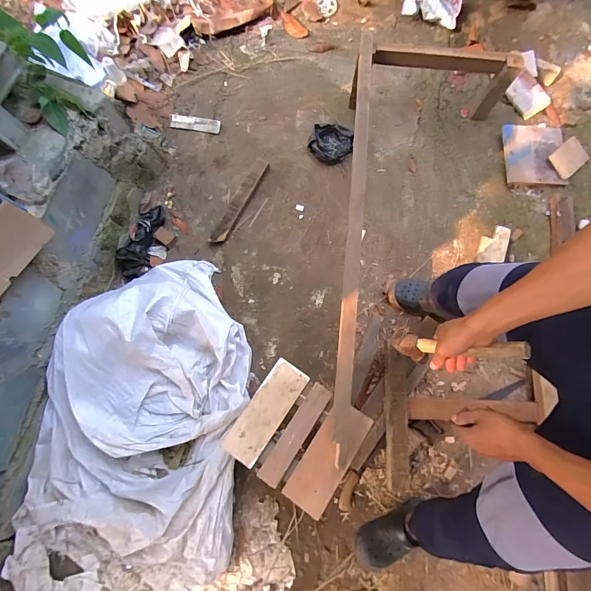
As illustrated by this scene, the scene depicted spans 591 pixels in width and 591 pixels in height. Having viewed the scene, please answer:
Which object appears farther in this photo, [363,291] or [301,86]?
[301,86]

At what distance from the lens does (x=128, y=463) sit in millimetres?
1060

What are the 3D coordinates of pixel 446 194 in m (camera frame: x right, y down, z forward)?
(0.600, -0.402, 1.322)

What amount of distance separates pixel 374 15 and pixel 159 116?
3.515 ft

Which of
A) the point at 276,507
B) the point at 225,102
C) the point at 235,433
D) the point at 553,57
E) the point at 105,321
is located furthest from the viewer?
the point at 553,57

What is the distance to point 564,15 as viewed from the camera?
165.1 centimetres

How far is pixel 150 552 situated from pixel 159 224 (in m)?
1.083

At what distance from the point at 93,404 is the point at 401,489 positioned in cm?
96.1

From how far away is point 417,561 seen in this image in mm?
1059

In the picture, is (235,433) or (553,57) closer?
(235,433)

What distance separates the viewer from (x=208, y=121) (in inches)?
52.47

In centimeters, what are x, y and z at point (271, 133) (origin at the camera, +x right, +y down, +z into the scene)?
(-9.6, -64.9, 132.9)

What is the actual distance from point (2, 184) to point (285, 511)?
1.274m

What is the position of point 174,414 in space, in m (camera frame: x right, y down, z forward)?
(-0.394, 0.388, 1.080)

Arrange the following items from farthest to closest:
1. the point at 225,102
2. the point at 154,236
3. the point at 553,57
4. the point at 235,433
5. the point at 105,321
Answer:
the point at 553,57 → the point at 225,102 → the point at 154,236 → the point at 105,321 → the point at 235,433

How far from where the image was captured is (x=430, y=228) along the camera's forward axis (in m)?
1.297

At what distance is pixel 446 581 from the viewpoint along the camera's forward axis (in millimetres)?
1044

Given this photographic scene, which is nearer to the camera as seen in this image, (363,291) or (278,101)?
(363,291)

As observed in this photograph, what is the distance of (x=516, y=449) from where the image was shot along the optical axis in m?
0.472

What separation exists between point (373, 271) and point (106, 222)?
955mm

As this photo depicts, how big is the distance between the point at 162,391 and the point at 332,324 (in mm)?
614

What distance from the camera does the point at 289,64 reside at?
140.4 cm

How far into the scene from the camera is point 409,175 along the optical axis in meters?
1.329
